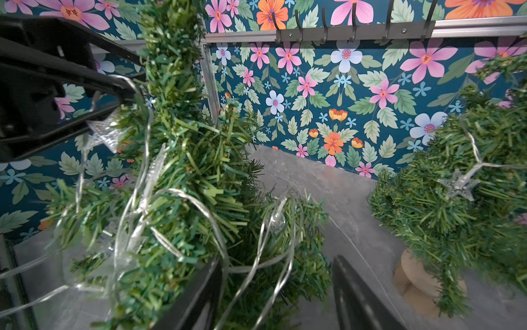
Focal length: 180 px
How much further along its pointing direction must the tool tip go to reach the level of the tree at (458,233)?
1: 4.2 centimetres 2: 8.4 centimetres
2: 8.4 centimetres
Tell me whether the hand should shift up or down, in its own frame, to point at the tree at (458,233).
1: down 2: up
1: down
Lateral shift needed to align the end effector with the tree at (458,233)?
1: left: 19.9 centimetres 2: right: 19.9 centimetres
2: right: 19.9 centimetres
